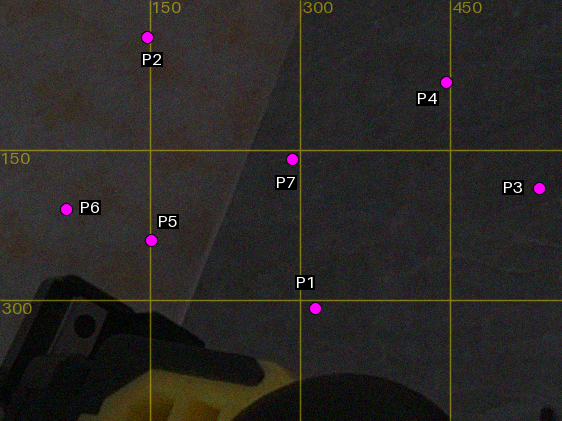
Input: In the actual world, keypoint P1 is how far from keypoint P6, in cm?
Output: ~29.5 cm
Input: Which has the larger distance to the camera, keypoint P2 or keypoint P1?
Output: keypoint P2
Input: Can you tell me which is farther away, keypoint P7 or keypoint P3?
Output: keypoint P7
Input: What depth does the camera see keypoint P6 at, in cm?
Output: ~76.9 cm
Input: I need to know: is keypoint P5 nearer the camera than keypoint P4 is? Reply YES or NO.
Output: NO
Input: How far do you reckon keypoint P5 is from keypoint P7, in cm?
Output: ~20.3 cm
